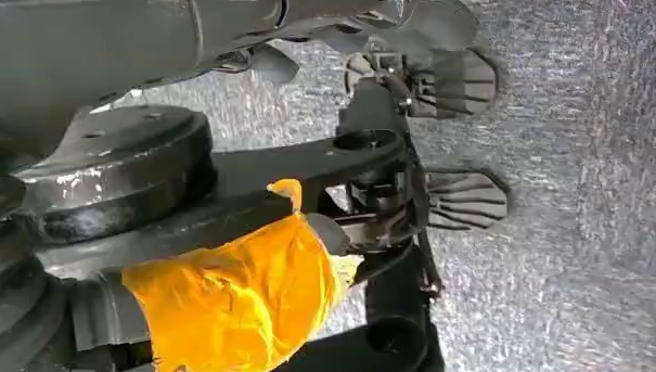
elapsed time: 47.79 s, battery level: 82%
Along the camera's viewing axis, how much farther is the carpet located at <629, 76> than the spot at pixel <141, 186>? Answer in millimetres. Just the number.
326
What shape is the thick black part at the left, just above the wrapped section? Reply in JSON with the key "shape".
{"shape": "round disc"}
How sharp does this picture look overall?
Somewhat soft and grainy
What's the camera depth reading for the spot at pixel <475, 89>? Answer in millimetres. Just the number.
670
How far back from the lens is the spot at pixel <463, 122>? Answer in millimetres. Just the number.
713
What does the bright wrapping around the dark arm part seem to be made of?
It seems to be made of shiny, wrinkled tape.
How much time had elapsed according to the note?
47.79 s
